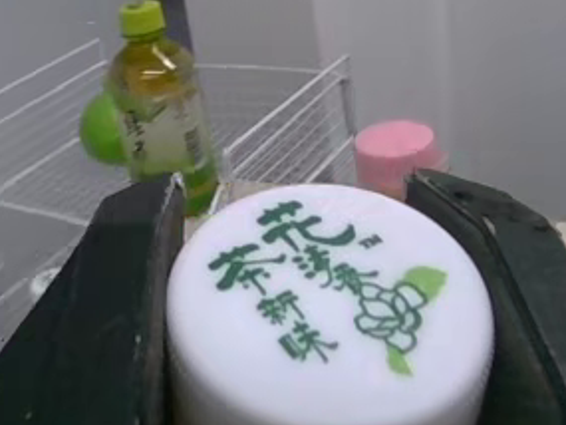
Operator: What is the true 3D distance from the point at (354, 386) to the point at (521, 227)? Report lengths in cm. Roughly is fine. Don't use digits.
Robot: three centimetres
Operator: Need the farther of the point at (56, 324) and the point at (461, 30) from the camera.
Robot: the point at (461, 30)
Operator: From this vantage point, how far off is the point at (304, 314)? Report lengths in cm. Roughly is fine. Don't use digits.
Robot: seven centimetres
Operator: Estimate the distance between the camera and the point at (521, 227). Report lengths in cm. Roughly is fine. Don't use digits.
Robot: eight centimetres
